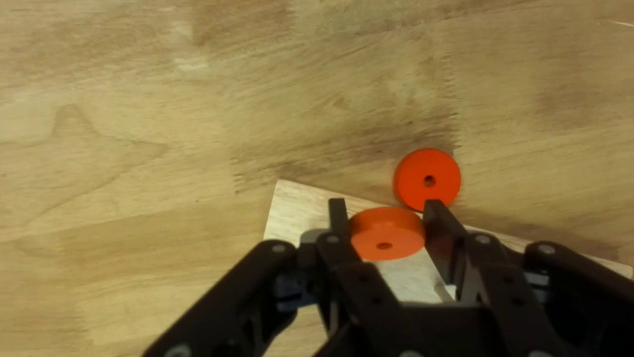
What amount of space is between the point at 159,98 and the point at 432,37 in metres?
0.159

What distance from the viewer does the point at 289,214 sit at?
218 mm

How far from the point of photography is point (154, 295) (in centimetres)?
22.5

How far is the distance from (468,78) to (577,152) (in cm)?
8.0

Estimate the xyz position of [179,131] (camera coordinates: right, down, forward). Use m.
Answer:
(-0.080, -0.028, 0.211)

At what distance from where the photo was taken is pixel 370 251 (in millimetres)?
170

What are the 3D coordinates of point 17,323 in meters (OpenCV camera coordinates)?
(-0.188, 0.089, 0.227)

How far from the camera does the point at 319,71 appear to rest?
20.7cm

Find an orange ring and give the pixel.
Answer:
(388, 232)

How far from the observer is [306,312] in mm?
228

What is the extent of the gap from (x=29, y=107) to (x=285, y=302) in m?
0.196

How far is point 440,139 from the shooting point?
0.699ft

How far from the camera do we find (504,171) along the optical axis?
0.216 meters

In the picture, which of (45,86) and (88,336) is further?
(88,336)

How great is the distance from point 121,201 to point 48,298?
0.258 feet

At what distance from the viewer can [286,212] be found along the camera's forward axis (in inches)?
8.60
